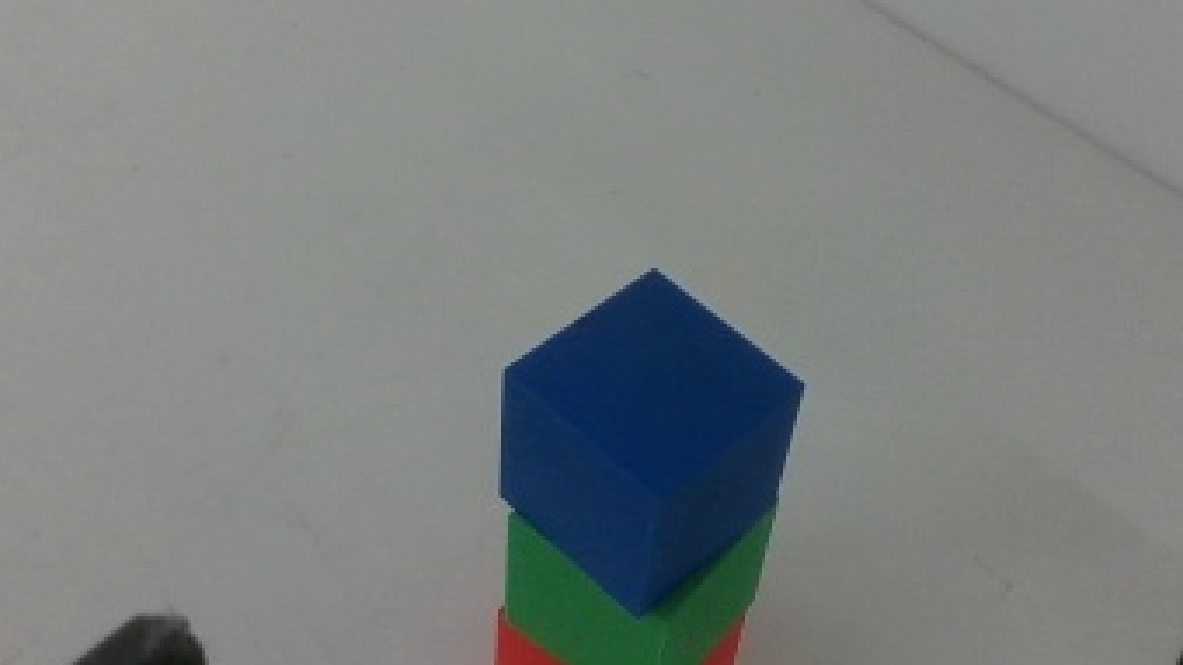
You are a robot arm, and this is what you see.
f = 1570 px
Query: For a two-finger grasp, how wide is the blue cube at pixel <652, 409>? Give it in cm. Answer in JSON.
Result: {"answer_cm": 6.6}
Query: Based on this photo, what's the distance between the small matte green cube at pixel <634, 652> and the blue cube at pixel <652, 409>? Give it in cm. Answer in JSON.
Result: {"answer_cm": 7.2}
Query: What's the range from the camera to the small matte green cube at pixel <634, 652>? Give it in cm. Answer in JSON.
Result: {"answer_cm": 38.4}
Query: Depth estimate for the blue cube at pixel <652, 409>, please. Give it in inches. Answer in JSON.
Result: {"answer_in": 13.6}
